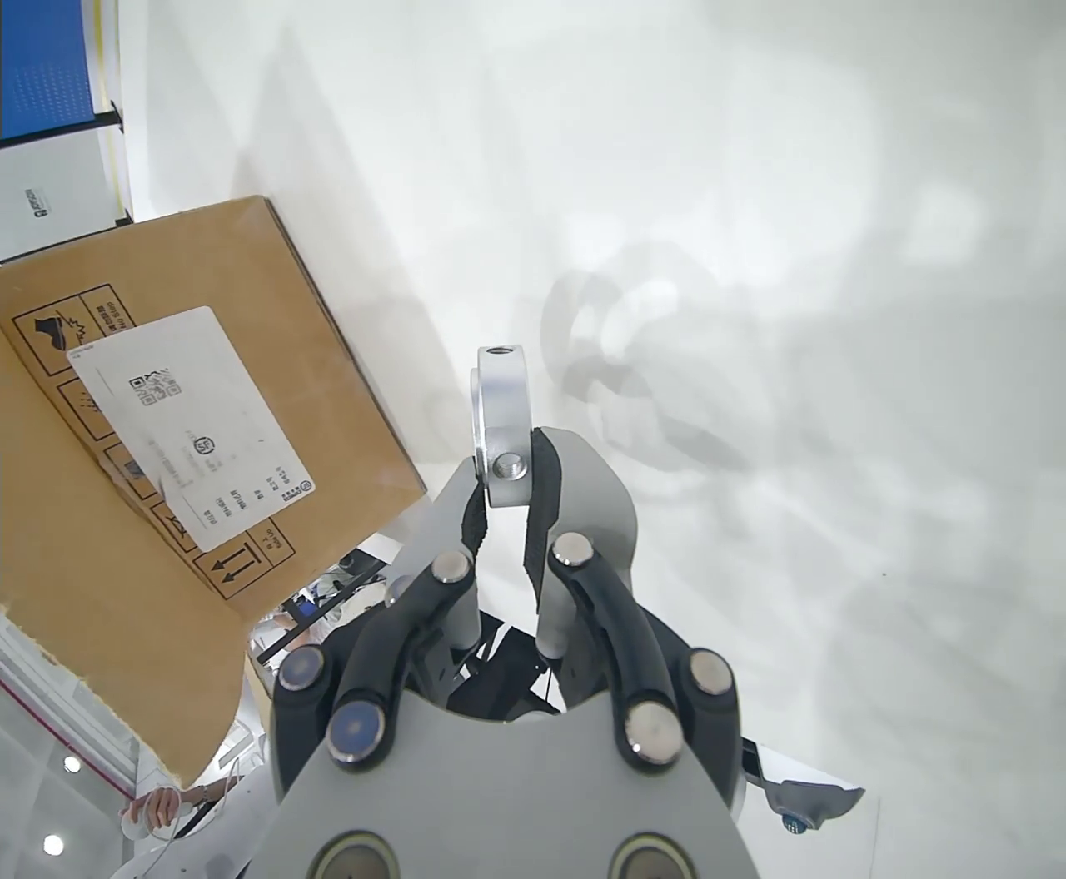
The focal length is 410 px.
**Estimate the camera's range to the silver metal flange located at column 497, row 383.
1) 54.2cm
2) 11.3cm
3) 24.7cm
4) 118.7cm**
2

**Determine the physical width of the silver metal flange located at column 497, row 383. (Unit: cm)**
1.6cm.

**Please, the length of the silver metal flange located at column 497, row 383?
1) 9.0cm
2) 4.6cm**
2

